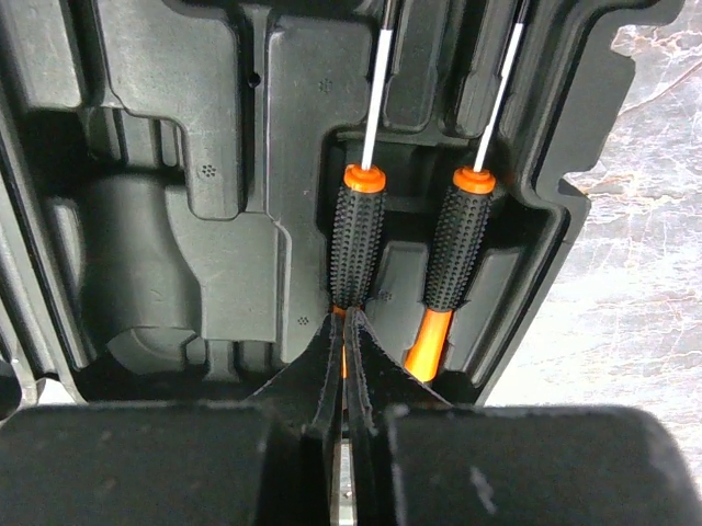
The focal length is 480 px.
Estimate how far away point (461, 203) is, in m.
0.127
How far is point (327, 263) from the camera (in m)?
0.137
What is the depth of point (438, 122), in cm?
12.1
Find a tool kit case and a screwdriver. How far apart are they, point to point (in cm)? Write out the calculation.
Tool kit case: at (123, 134), depth ≈ 13.2 cm
Screwdriver: at (465, 207), depth ≈ 12.7 cm
Offset in the image plane ≈ 9.7 cm
Depth offset = 13.2 − 12.7 = 0.5 cm
Straight-line distance = √(offset in the image plane² + depth offset²) = √(9.7² + 0.5²) = 9.7 cm
